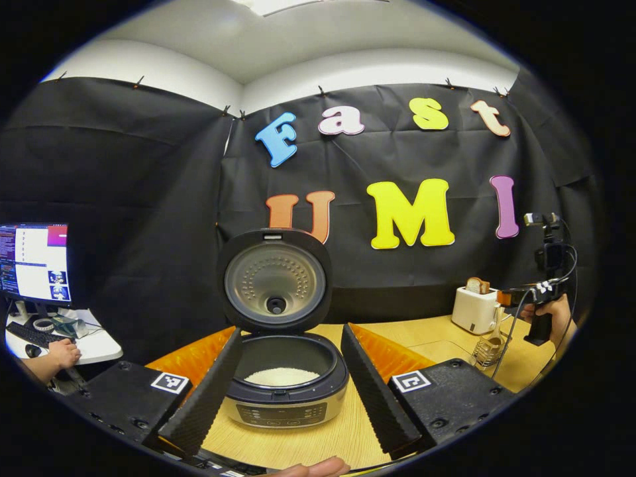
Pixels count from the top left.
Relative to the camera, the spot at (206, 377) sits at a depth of 6.9 centimeters.
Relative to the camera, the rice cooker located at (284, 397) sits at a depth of 19.2 centimeters.
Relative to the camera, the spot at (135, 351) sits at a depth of 51.4 centimeters.
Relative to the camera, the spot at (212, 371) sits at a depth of 7.5 centimeters.
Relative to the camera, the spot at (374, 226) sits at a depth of 81.8 centimeters.
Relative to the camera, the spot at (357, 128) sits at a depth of 85.3 centimeters.
